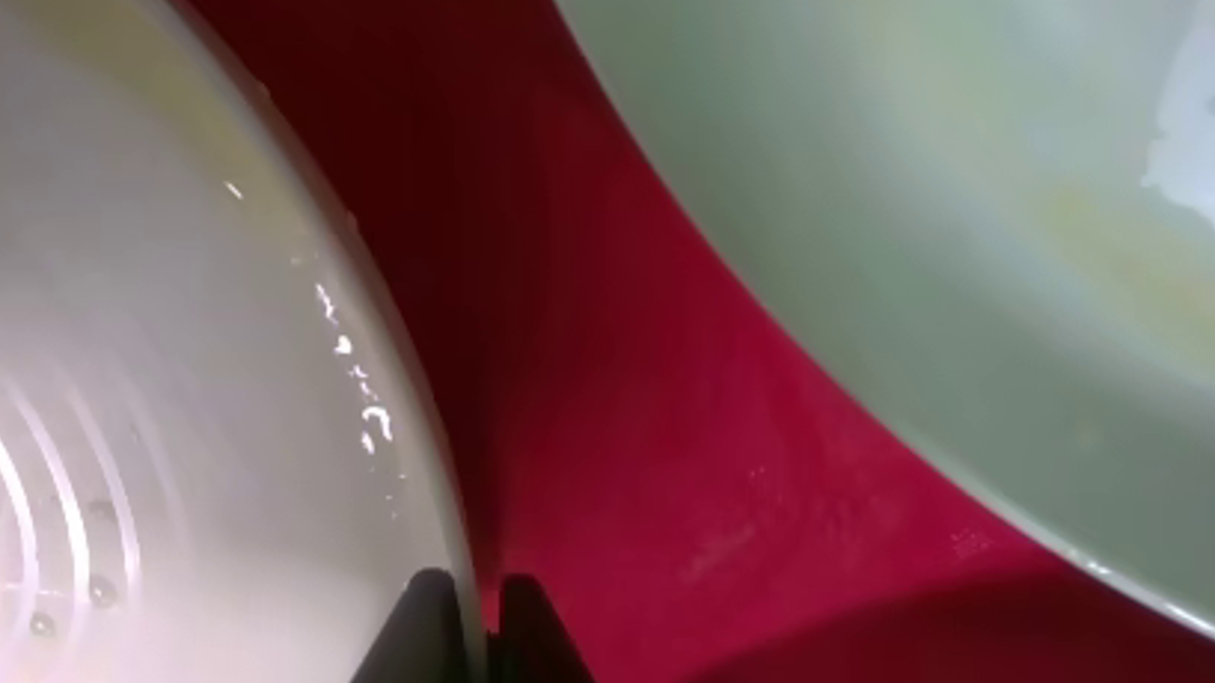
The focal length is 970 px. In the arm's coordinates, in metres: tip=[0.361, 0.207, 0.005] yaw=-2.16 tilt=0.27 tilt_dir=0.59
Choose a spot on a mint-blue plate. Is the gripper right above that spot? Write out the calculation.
Mint-blue plate: pixel (955, 90)
Going straight down, the gripper lands at: (493, 563)
Offset right in the image ≈ 0.037 m
Offset up in the image ≈ 0.052 m
Image right, in the arm's axes = (cos(yaw), sin(yaw)) = (cos(-2.16), sin(-2.16)) = (-0.556, -0.831)
Image up, in the arm's axes = (-sin(yaw), cos(yaw)) = (0.831, -0.556)
Move = offset right × image right + offset up × image up = 0.037 × (-0.556, -0.831) + 0.052 × (0.831, -0.556) = (0.023, -0.060) m
Goal = tip + move = (0.361, 0.207) + (0.023, -0.060) = (0.384, 0.147) m
Length of the move = √(0.023² + (-0.060)²) = 0.064 m
Lined up (within 0.02 m)? 0.064 ≥ 0.02, so no
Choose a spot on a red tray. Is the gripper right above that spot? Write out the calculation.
Red tray: pixel (723, 476)
Going straight down, the gripper lands at: (493, 563)
Offset right in the image ≈ 0.023 m
Offset up in the image ≈ 0.014 m
Image right, in the arm's axes = (cos(yaw), sin(yaw)) = (cos(-2.16), sin(-2.16)) = (-0.556, -0.831)
Image up, in the arm's axes = (-sin(yaw), cos(yaw)) = (0.831, -0.556)
Move = offset right × image right + offset up × image up = 0.023 × (-0.556, -0.831) + 0.014 × (0.831, -0.556) = (-0.001, -0.027) m
Goal = tip + move = (0.361, 0.207) + (-0.001, -0.027) = (0.360, 0.180) m
Length of the move = √((-0.001)² + (-0.027)²) = 0.027 m
Lined up (within 0.02 m)? 0.027 ≥ 0.02, so no
